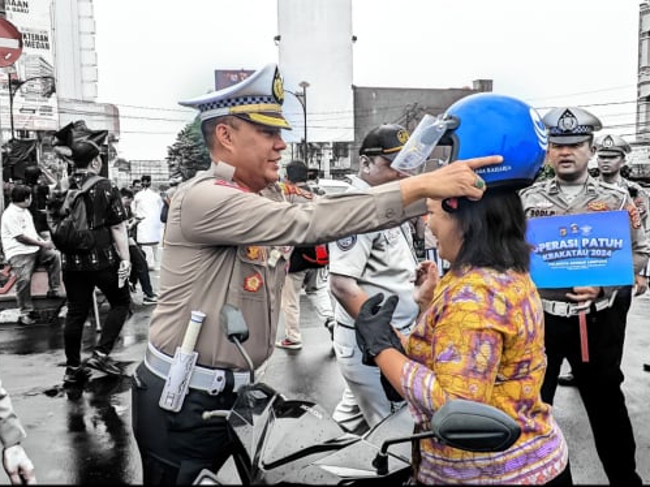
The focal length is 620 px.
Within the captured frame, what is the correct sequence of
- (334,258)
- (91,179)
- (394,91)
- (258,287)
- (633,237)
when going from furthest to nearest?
(394,91)
(91,179)
(633,237)
(334,258)
(258,287)

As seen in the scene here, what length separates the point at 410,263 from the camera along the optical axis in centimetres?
348

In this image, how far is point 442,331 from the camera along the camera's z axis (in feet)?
5.39

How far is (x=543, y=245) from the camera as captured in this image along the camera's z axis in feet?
11.7

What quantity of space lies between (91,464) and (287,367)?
8.16ft

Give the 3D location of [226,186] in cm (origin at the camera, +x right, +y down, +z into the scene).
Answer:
(-32, -18, 203)

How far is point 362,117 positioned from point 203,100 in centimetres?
5333

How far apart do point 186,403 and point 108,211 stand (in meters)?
3.99

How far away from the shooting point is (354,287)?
9.98 feet

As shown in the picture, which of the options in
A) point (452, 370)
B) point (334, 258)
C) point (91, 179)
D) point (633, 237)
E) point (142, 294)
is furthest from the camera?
point (142, 294)

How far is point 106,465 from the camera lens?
13.4 ft

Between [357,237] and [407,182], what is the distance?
1.42 m

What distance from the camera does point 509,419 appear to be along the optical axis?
1.35 meters

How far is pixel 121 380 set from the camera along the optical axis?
5.77 metres

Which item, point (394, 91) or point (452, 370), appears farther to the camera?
point (394, 91)

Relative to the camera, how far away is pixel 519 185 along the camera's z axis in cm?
181

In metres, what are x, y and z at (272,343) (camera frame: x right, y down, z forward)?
(-0.19, 0.37, 2.32)

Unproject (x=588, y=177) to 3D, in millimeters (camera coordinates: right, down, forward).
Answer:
(1689, -423, 4048)

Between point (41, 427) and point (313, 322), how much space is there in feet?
14.0

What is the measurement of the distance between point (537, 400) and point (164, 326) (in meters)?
1.25

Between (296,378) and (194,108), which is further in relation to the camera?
(296,378)

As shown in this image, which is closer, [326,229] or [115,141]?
[326,229]

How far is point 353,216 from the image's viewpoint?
1.80m
